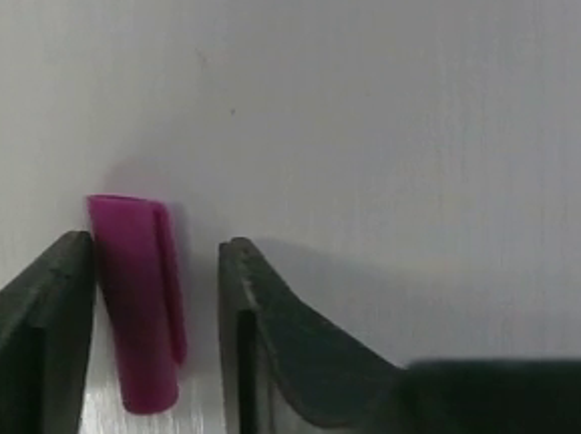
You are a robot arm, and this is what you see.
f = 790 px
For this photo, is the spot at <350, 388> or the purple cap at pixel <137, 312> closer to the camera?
Should be the spot at <350, 388>.
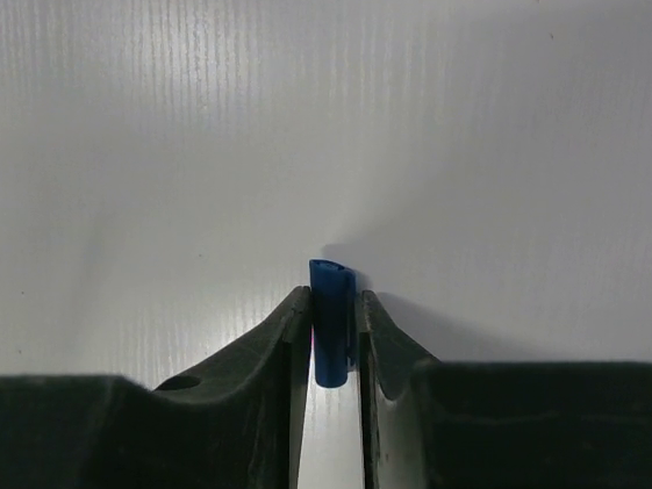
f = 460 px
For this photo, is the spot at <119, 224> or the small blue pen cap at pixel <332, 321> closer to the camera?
Should be the small blue pen cap at pixel <332, 321>.
